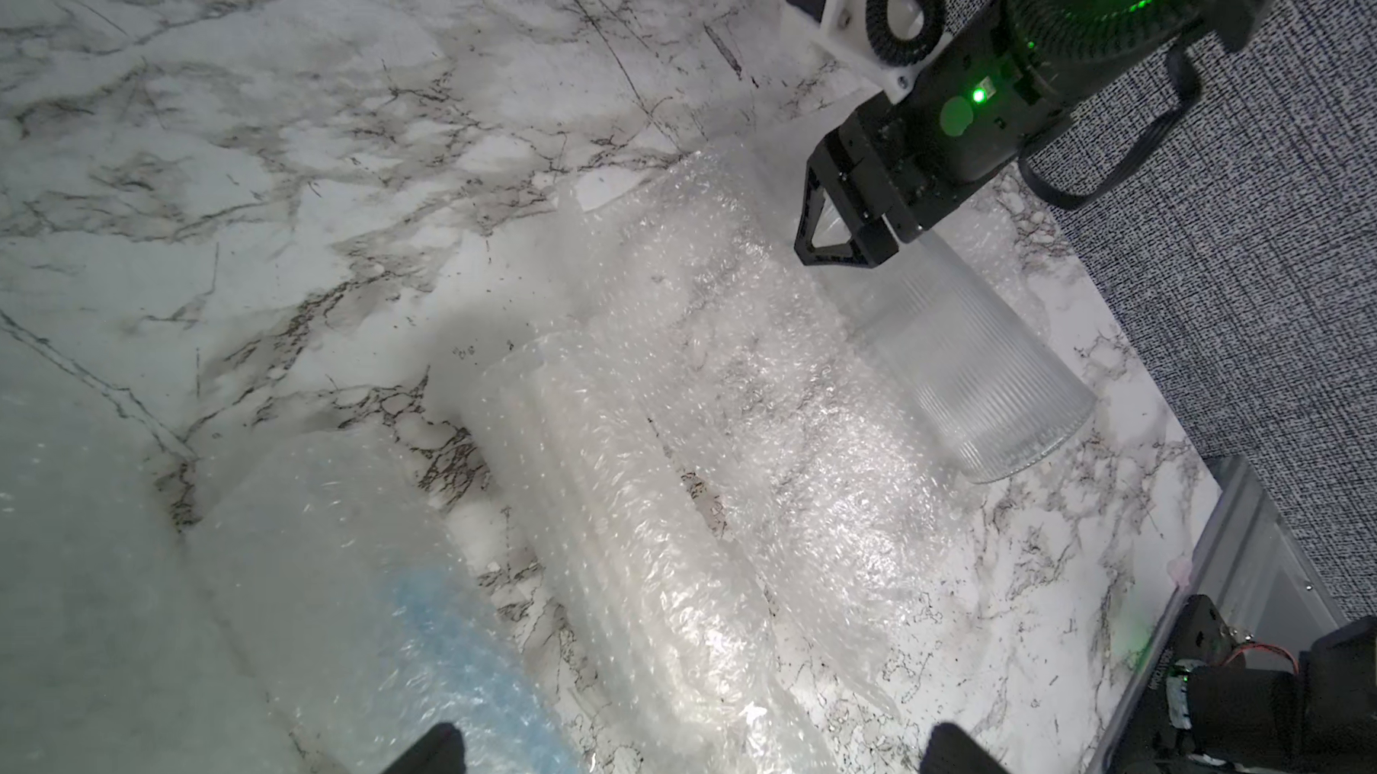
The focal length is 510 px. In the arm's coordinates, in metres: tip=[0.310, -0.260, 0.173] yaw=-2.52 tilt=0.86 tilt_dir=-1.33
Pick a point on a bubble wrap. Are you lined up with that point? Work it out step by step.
Bubble wrap: pixel (357, 615)
Spot straight below the gripper: (547, 678)
Offset right in the image ~ -0.073 m
Offset up in the image ~ 0.024 m
Image right, in the arm's axes = (cos(yaw), sin(yaw)) = (cos(-2.52), sin(-2.52)) = (-0.813, -0.582)
Image up, in the arm's axes = (-sin(yaw), cos(yaw)) = (0.582, -0.813)
Move = offset right * image right + offset up * image up = -0.073 * (-0.813, -0.582) + 0.024 * (0.582, -0.813) = (0.073, 0.023) m
Goal = tip + move = (0.310, -0.260) + (0.073, 0.023) = (0.383, -0.237) m
Distance to move = sqrt(0.073**2 + 0.023**2) = 0.077 m
Lined up (within 0.02 m)? 0.077 >= 0.02, so no
